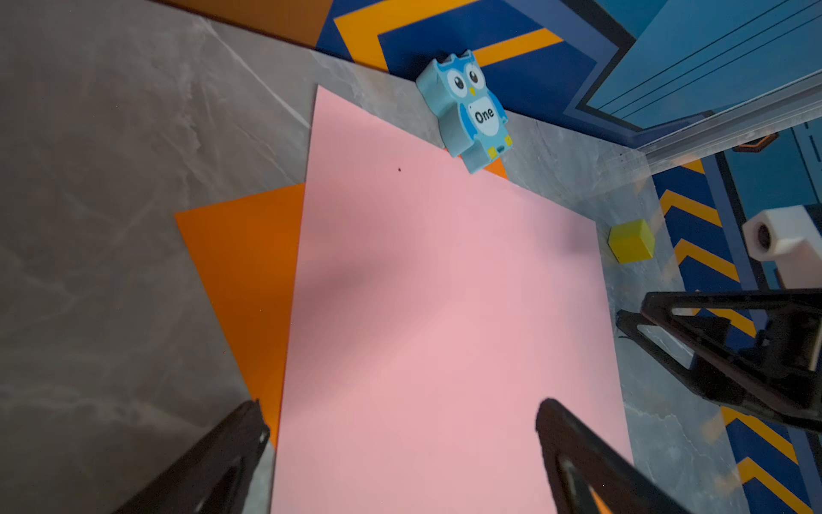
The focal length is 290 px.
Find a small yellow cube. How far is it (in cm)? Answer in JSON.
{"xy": [632, 241], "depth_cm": 29.7}
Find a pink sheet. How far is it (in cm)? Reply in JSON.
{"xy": [452, 320], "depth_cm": 16.6}
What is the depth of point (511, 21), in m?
0.18
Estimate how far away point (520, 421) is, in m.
0.18
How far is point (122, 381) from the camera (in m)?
0.09
